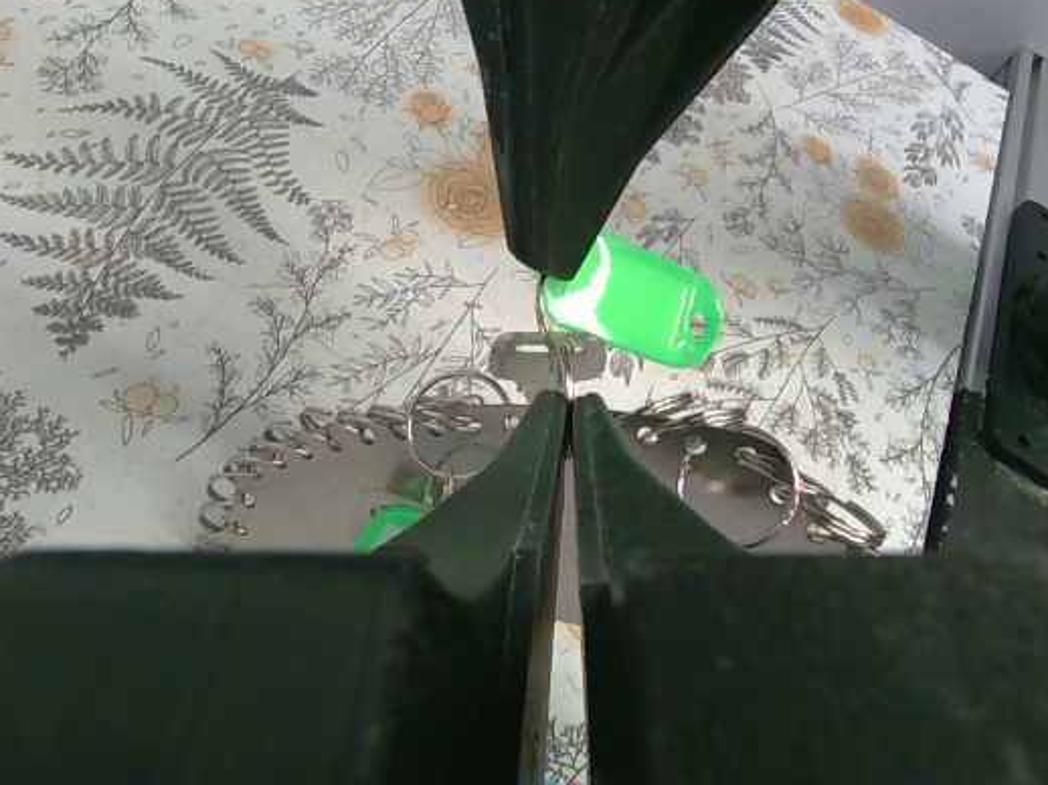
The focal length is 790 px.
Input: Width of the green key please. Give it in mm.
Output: 22 millimetres, roughly.
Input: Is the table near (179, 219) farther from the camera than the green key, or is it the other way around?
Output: The table is the more distant one.
